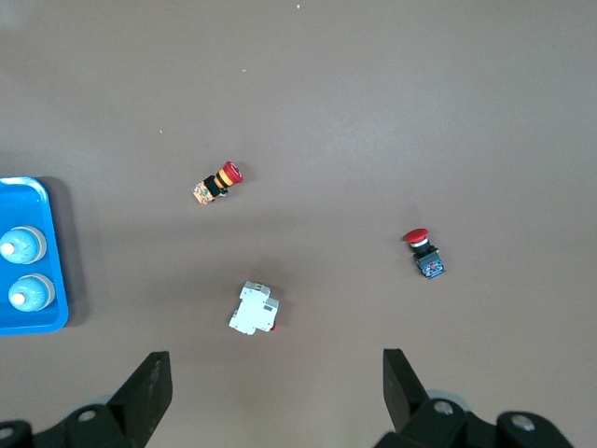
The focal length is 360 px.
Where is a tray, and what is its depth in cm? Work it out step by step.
Location: (37, 323)
Edge pixels: (34, 178), (34, 332)
Apparent size = 332 - 178 = 154 px
True size ≈ 26.2 cm
Depth = focal length × true size / apparent size = 360 × 26.2 / 154 = 61.2 cm
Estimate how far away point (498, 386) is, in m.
0.642
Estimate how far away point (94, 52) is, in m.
0.570
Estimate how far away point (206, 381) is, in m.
0.653
